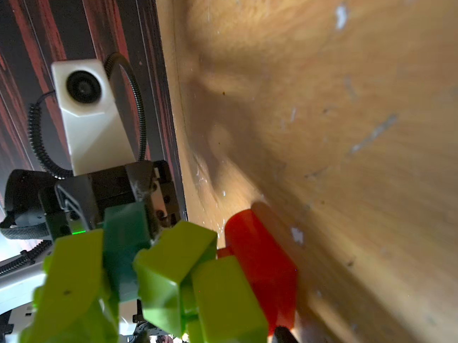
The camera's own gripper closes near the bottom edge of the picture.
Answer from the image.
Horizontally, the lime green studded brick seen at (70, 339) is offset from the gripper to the left.
